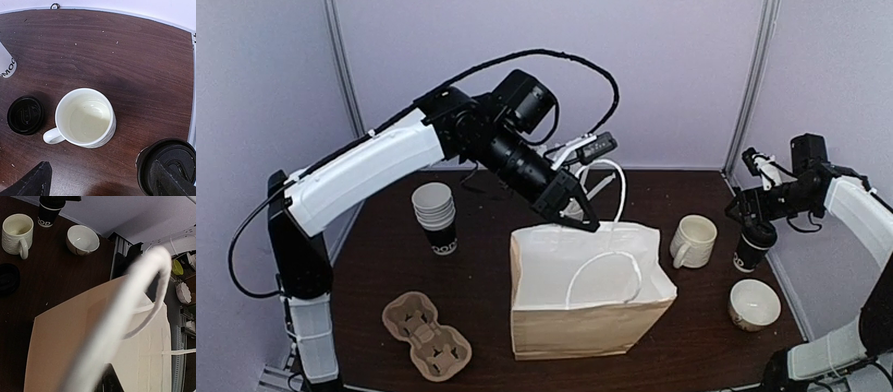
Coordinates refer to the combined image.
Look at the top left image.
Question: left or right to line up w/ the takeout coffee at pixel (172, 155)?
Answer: right

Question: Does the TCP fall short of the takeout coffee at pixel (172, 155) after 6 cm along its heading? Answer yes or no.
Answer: no

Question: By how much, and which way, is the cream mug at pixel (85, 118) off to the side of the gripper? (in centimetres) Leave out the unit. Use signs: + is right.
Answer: -3.0

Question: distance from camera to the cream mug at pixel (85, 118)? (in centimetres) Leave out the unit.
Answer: 28.3

